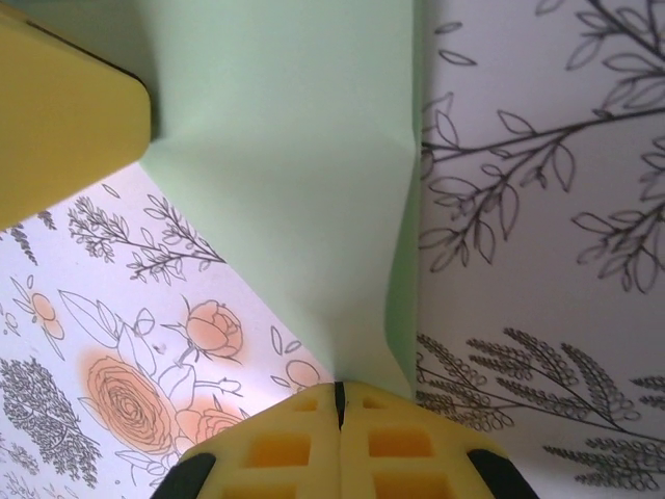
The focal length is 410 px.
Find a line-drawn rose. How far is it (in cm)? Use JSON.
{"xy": [132, 408], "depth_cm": 13.4}
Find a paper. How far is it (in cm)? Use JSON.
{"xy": [283, 150], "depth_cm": 7.7}
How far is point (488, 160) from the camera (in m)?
0.07
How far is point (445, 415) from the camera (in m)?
0.09
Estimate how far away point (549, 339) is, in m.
0.07
